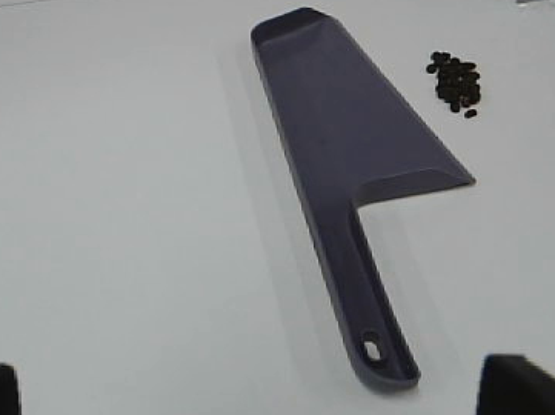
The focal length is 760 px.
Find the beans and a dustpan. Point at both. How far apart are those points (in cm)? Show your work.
Beans: at (455, 79), depth ≈ 55.7 cm
Dustpan: at (348, 132), depth ≈ 52.6 cm
Offset across the image ≈ 9.3 cm
Depth offset = 55.7 - 52.6 = 3.1 cm
Total distance = √(offset across the image² + depth offset²) = √(9.3² + 3.1²) = 9.8 cm
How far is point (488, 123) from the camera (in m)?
0.525
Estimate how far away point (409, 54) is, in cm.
58.3
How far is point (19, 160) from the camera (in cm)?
53.3
